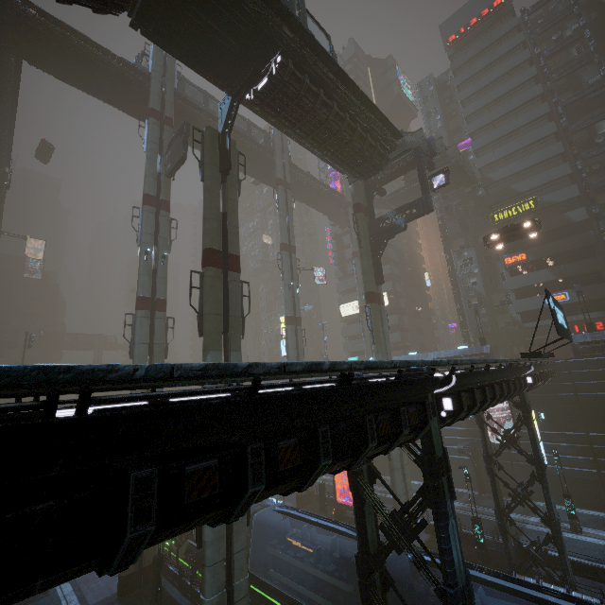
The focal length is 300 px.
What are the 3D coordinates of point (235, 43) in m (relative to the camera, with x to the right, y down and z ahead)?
(-3.48, -13.51, 15.81)

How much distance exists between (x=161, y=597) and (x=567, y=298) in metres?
45.4

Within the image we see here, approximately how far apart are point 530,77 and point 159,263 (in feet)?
170

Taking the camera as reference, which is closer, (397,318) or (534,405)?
(534,405)

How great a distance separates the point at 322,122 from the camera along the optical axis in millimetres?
19594

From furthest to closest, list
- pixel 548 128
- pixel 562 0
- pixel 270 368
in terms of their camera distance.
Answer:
pixel 562 0, pixel 548 128, pixel 270 368

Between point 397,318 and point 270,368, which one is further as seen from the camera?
point 397,318

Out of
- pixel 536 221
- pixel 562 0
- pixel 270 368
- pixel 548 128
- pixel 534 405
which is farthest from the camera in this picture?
pixel 562 0

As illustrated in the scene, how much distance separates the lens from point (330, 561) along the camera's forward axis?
559 inches

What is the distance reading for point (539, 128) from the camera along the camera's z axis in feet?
126

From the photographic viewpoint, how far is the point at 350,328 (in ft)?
189

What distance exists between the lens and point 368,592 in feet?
29.0

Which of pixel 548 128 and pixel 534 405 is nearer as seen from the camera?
pixel 534 405

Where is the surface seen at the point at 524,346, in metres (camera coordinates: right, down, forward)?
(28.90, 5.73, 39.44)

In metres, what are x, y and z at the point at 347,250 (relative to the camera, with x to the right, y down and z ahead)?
(8.96, -10.47, 60.38)

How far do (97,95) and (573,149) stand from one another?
53588mm

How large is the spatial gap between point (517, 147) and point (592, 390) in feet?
104

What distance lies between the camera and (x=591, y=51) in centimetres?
3669

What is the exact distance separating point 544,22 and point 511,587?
210 ft

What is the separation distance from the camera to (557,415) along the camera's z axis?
26.8 m

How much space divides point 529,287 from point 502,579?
36.5 metres

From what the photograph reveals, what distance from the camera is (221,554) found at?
13.1 meters

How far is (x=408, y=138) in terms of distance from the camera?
28.0 metres
